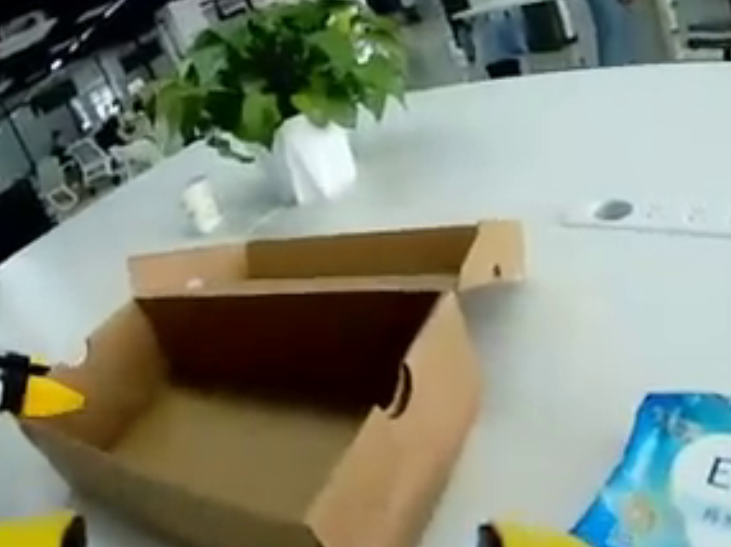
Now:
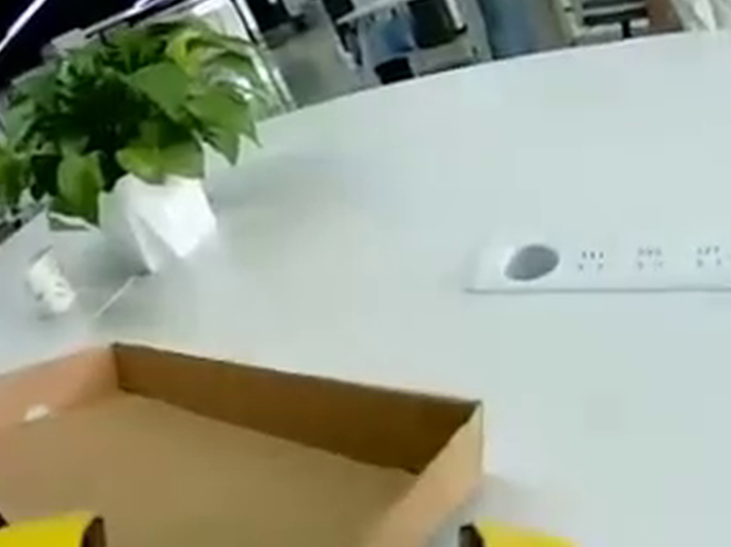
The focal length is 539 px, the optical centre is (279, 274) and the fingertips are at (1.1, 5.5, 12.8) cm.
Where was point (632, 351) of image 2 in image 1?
[678, 268]
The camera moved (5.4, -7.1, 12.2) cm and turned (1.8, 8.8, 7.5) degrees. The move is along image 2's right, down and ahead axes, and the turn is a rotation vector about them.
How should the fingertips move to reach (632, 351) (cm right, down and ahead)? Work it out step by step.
Same point in image 1: (678, 268)
Lens distortion: too large to triangulate
Depth ≈ 24.7 cm
Right of the camera ≈ 19.3 cm
Down from the camera ≈ 4.2 cm
From the fingertips = (right, down, depth) - fingertips = (19.3, 4.2, 24.7) - (1.1, 5.5, 12.8) = (18.2, -1.3, 11.9) cm
Would the fingertips close on that exact spot? no
